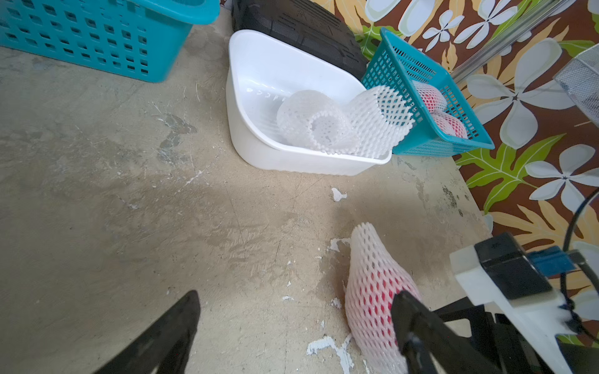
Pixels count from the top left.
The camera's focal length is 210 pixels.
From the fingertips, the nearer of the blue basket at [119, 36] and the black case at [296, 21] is the blue basket.
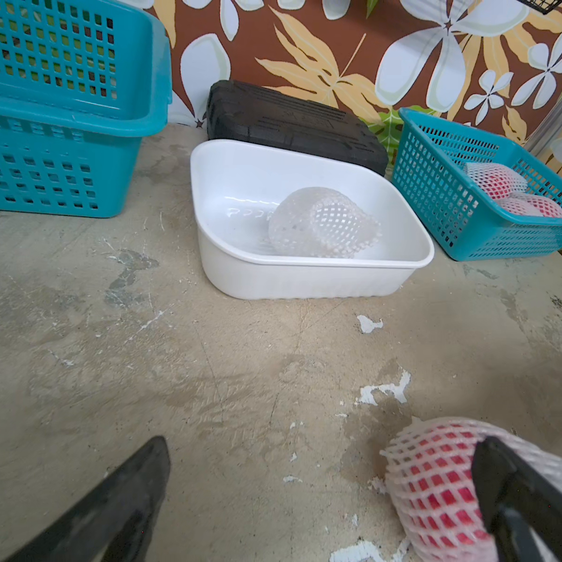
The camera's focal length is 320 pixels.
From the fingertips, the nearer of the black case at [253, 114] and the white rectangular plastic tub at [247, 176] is the white rectangular plastic tub.
